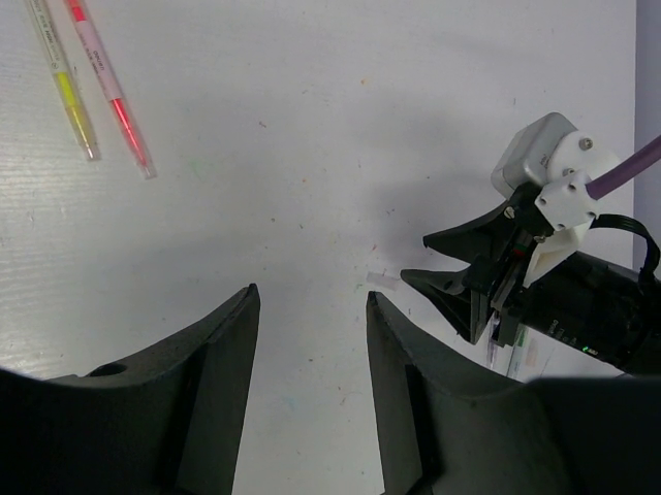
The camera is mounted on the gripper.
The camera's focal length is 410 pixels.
Prompt: Sideways move to line up with the yellow pen at (54, 52), please. Round it. Answer in a sentence.
Response: Centering the tool tip on the yellow pen at (54, 52) calls for a sideways translation of 17 centimetres left.

Prompt: What's the remaining forward stroke to the yellow pen at (54, 52)? Round it. Answer in a sentence.
Response: The approach-axis offset between the TCP and the yellow pen at (54, 52) is 17 centimetres.

Prompt: remaining fingertip advance to the red-pink pen at (88, 35)? Round it. Answer in a sentence.
Response: For the fingertips to be even with the red-pink pen at (88, 35), the arm must advance 19 centimetres.

Prompt: The red-pink pen at (88, 35) — left of the gripper or not? Return a boolean.
Response: True

